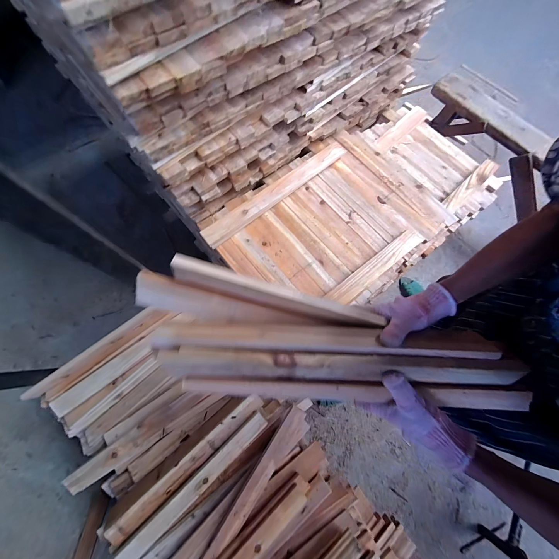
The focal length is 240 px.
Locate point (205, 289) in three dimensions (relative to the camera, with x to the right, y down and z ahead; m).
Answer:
(-0.118, 0.016, 0.385)

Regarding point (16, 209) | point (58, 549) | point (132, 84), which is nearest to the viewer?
point (16, 209)

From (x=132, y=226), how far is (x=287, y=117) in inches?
38.98

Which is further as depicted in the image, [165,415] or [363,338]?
[165,415]

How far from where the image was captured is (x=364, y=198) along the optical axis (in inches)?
30.55

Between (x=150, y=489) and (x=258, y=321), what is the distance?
2.054 feet

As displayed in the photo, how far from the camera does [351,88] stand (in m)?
0.755

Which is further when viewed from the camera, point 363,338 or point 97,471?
point 97,471

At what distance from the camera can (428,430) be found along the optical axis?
0.320 meters

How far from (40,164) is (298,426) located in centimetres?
176.6

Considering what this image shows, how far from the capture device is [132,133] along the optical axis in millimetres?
485

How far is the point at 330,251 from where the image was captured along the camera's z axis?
714 millimetres

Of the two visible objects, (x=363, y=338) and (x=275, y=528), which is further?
(x=275, y=528)

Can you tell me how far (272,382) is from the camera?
0.356 m

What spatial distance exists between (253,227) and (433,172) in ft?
2.338

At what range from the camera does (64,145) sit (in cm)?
135.9

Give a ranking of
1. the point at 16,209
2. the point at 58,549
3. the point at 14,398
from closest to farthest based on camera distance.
the point at 16,209
the point at 58,549
the point at 14,398

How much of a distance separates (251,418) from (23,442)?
930 millimetres

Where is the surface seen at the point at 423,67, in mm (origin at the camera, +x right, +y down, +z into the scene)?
(1000, -1468, 1661)

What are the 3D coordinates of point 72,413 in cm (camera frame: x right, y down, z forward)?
(-60.3, 38.8, 69.7)

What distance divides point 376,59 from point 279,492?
1.323 meters

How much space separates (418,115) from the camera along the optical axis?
3.041ft

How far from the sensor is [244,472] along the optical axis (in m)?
0.700
